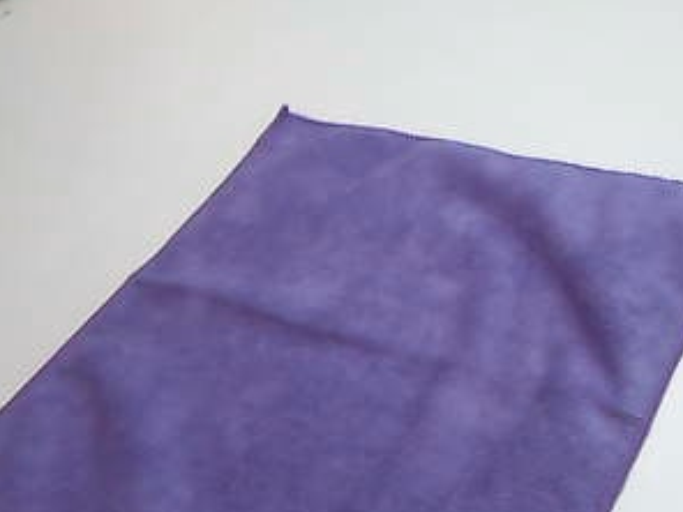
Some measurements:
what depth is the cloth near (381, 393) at 18.6 inches
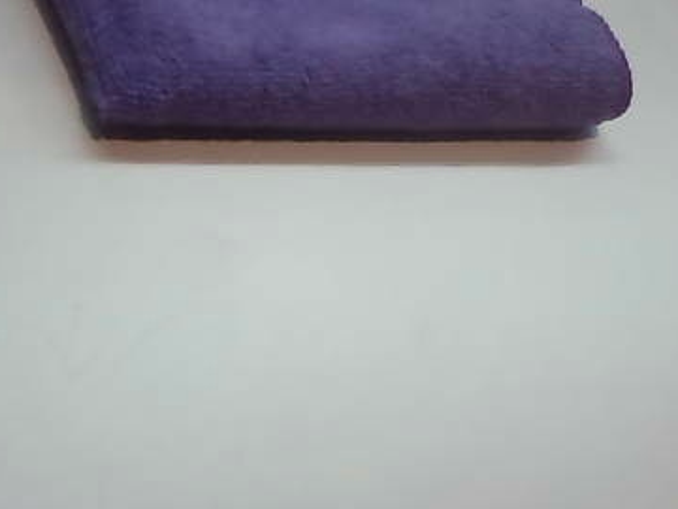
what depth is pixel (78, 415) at 6.4 inches
